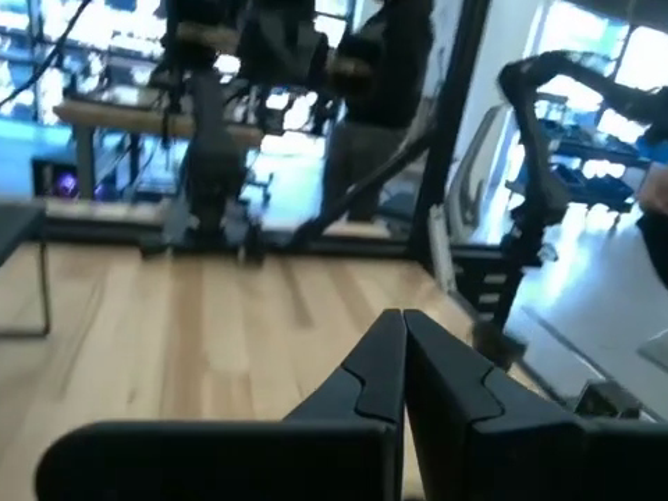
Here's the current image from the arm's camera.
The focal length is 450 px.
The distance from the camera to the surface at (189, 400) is 41.3 cm.
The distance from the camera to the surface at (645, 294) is 297.6 cm.
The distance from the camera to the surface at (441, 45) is 68.2 cm.
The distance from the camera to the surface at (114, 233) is 68.7 cm.
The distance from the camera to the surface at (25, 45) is 342.8 cm.
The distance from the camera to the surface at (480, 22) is 65.7 cm.
